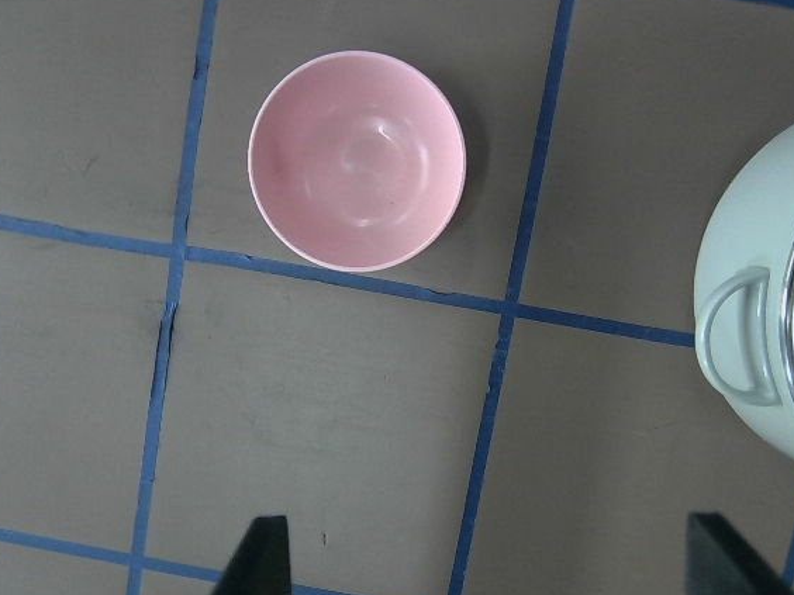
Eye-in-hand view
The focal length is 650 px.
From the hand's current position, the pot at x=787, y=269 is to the right.
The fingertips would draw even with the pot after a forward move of 168 mm.
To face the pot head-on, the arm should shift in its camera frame up.
